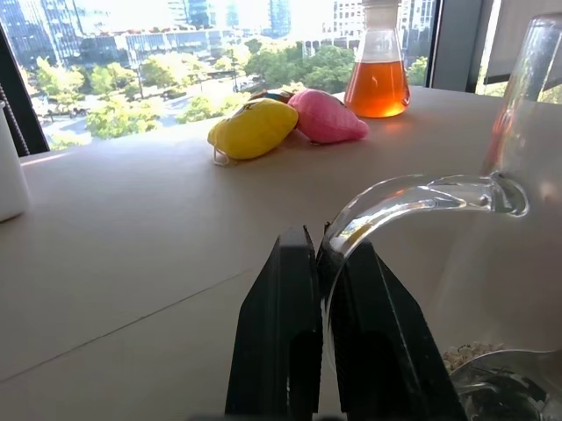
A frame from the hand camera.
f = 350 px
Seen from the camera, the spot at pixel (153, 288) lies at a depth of 20.7 centimeters.
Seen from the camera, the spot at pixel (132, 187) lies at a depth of 35.0 centimeters.
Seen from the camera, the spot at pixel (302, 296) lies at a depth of 6.6 centimeters.
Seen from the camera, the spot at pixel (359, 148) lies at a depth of 40.2 centimeters.
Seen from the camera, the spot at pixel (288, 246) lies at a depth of 7.8 centimeters.
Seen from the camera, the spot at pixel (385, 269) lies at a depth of 7.5 centimeters.
